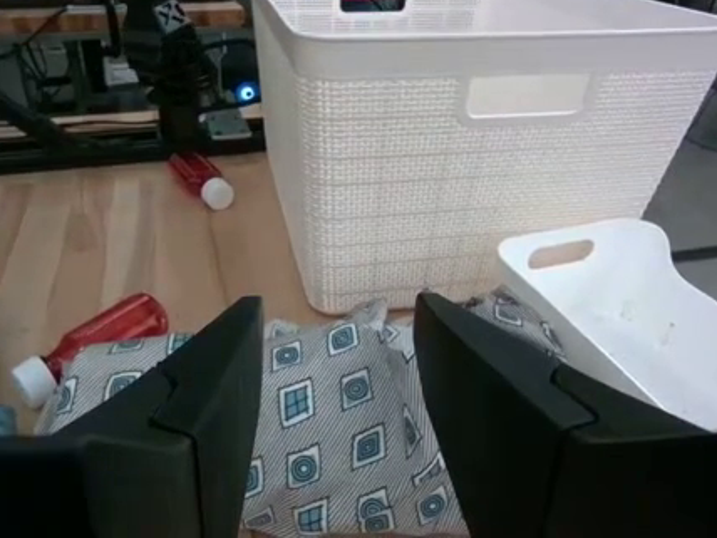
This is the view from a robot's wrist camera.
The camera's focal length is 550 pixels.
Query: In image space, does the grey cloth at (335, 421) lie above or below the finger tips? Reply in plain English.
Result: The grey cloth at (335, 421) appears below the finger tips in the frame.
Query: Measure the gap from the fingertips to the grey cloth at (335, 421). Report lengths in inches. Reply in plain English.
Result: Estimated at 6.6 inches.
